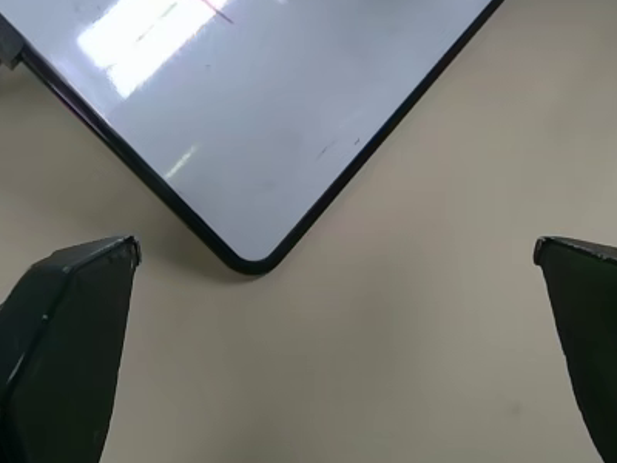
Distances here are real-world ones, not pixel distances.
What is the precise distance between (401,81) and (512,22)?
0.069 metres

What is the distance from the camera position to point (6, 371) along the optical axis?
61mm

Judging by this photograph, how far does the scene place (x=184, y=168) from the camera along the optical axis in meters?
0.186

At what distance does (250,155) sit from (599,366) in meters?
0.132

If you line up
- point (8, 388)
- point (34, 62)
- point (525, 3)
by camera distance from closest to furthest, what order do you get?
point (8, 388) → point (34, 62) → point (525, 3)

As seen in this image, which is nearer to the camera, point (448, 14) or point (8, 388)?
point (8, 388)

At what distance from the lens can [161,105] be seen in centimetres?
18.5

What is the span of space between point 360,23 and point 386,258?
0.085 meters

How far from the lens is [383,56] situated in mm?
221

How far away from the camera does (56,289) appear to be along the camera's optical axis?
0.230 feet

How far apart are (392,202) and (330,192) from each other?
0.93 inches

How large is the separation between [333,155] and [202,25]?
0.061 meters

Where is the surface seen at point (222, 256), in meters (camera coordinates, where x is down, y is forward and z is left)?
(0.008, 0.189, 0.027)

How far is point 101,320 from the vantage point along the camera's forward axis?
82 millimetres

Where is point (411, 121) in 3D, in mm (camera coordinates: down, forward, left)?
(-42, 231, -39)

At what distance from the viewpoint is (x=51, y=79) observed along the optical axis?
0.575ft

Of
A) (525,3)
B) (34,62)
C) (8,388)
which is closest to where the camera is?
(8,388)

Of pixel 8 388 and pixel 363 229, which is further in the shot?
pixel 363 229

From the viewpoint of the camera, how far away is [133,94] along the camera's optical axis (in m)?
0.183

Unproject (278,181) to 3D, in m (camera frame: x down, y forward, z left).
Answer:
(-0.016, 0.198, 0.010)

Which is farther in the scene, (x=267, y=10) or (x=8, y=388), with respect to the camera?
(x=267, y=10)

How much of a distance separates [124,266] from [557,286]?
69mm

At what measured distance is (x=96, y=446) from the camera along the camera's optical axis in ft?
0.258
